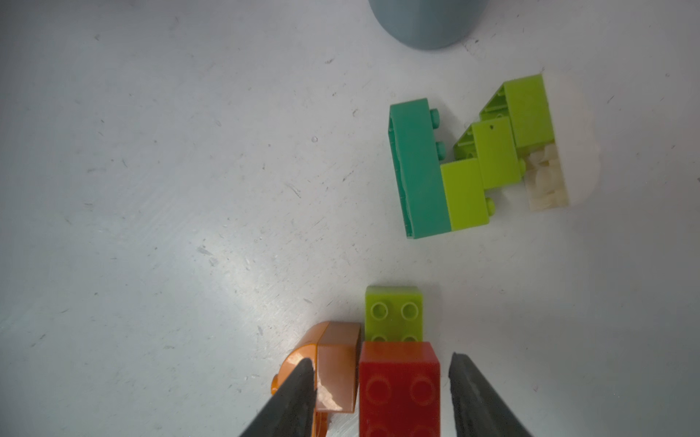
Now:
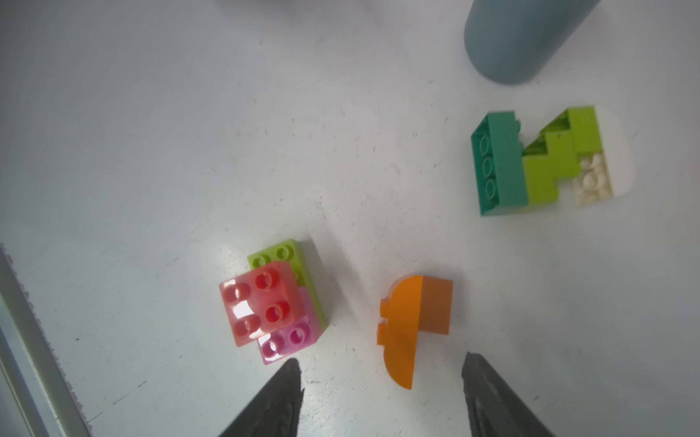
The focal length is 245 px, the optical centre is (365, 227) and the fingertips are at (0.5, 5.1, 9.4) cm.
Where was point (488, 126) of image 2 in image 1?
[393, 126]
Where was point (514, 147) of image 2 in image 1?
[429, 152]
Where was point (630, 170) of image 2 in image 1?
[590, 164]
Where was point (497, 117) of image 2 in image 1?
[404, 111]
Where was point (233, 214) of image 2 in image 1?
[98, 274]
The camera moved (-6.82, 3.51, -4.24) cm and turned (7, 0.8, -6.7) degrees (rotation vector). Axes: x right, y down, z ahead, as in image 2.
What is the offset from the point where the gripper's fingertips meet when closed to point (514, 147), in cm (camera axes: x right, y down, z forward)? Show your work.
Same point in image 1: (429, 152)
Lens distortion: small
With the camera's turn undone = (429, 152) rotated by (-7, -0.8, 6.7) degrees = (430, 191)
Shift in x = 430 - 514 = -84 px
Pixels from centre = 430 - 365 = 65 px
Depth = (focal length · move right - pixels from centre · move ahead) / shift = (245 · (-6.82) - 65 · (-4.24)) / (-84) = (-1670.9 - (-275.6)) / (-84) = -1395.3 / (-84) = 16.6 cm
Right of the camera ≈ 10.1 cm
Down from the camera ≈ -5.1 cm
Offset = (right, down, depth) - fingertips = (10.1, -5.1, 16.6) - (0.5, 5.1, 9.4) = (9.6, -10.2, 7.2) cm
If I closed now, would that point be between the fingertips? no
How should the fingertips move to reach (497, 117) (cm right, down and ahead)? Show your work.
Same point in image 1: (404, 111)
Lens distortion: small
With the camera's turn undone = (404, 111) rotated by (-7, -0.8, 6.7) degrees = (410, 151)
Shift in x = 410 - 497 = -87 px
Pixels from centre = 410 - 365 = 45 px
Depth = (focal length · move right - pixels from centre · move ahead) / shift = (245 · (-6.82) - 45 · (-4.24)) / (-87) = (-1670.9 - (-190.8)) / (-87) = -1480.1 / (-87) = 17.0 cm
Right of the camera ≈ 9.1 cm
Down from the camera ≈ -7.2 cm
Offset = (right, down, depth) - fingertips = (9.1, -7.2, 17.0) - (0.5, 5.1, 9.4) = (8.6, -12.3, 7.6) cm
If I closed now, would that point be between the fingertips? no
